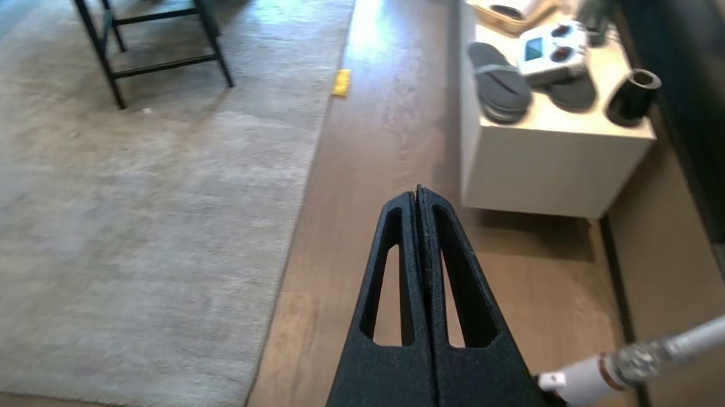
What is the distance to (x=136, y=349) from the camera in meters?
1.090

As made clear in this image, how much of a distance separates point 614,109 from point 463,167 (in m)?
0.396

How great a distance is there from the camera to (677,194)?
957 mm

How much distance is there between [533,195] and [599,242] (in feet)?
0.985

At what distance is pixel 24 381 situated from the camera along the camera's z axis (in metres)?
1.052

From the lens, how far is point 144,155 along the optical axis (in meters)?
1.500

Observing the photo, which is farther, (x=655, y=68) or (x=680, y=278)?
(x=655, y=68)

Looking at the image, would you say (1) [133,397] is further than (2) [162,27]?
No

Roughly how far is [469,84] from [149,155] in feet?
3.417

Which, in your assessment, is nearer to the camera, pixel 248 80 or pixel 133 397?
pixel 133 397

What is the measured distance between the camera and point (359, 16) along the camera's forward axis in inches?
79.42

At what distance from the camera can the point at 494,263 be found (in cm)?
123.1

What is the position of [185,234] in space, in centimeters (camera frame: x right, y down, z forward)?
(-51.1, 9.1, 129.8)

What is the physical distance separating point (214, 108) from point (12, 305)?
852mm

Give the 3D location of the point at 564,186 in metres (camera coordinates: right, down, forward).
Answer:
(0.513, -0.042, 1.114)

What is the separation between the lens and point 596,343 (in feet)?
3.554

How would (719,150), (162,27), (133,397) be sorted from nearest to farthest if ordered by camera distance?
(719,150)
(133,397)
(162,27)

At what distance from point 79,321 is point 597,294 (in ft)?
4.445

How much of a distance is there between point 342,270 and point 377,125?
23.28 inches

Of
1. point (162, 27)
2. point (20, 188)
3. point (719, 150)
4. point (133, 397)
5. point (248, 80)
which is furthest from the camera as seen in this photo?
point (162, 27)

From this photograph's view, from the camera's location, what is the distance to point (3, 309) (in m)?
1.173

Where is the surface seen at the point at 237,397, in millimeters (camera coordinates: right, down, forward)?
(-285, 443, 1004)

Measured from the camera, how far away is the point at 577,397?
895 mm
